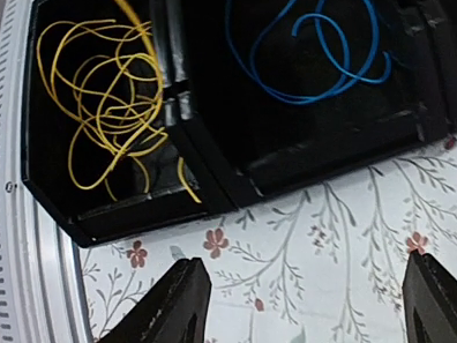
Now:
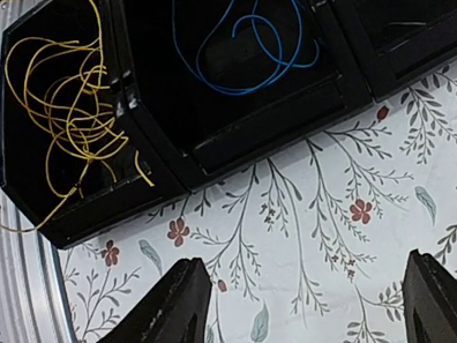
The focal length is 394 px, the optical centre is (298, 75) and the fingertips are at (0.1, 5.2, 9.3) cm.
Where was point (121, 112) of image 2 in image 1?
[172, 122]
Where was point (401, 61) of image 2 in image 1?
out of view
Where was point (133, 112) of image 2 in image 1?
[185, 124]
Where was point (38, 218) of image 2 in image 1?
[61, 215]
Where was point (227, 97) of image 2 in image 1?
[284, 105]
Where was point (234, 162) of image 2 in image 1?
[293, 185]
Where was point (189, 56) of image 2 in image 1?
[243, 51]
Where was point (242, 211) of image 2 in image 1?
[290, 231]
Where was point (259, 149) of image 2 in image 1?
[322, 175]
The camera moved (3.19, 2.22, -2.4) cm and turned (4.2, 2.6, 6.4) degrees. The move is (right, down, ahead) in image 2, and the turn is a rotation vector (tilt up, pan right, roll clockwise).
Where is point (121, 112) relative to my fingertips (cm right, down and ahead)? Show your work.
Same point in image 1: (172, 122)
Lens distortion: large, but it mostly cancels out here
Corrected for the turn = (172, 122) rotated by (-4.2, -2.6, -6.4) degrees = (158, 168)
Disparity in y = 168 - 112 = 56 px
Pixels from centre = 168 - 75 = 93 px
Depth = (focal length * move down - pixels from centre * move ahead) / disparity = (394 * 2.22 - 93 * (-2.4)) / 56 = (874.68 - (-223.2)) / 56 = 1097.88 / 56 = 19.6 cm
Right of the camera ~ -9.5 cm
Down from the camera ~ 2.0 cm
Offset = (right, down, depth) - fingertips = (-9.5, 2.0, 19.6) - (0.1, 5.2, 9.3) = (-9.6, -3.2, 10.3) cm
If I closed now, would that point be between the fingertips? no
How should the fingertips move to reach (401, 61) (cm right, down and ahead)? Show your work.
Same point in image 1: out of view, so can't triangulate
Depth ~ 21.4 cm
Right of the camera = (x - centre x) * depth / focal length = (401 - 298) * 21.4 / 394 = 5.6 cm
Down from the camera = (y - centre y) * depth / focal length = (61 - 75) * 21.4 / 394 = -0.8 cm
Offset = (right, down, depth) - fingertips = (5.6, -0.8, 21.4) - (0.1, 5.2, 9.3) = (5.5, -6.0, 12.1) cm
If I closed now, would that point be between the fingertips? no
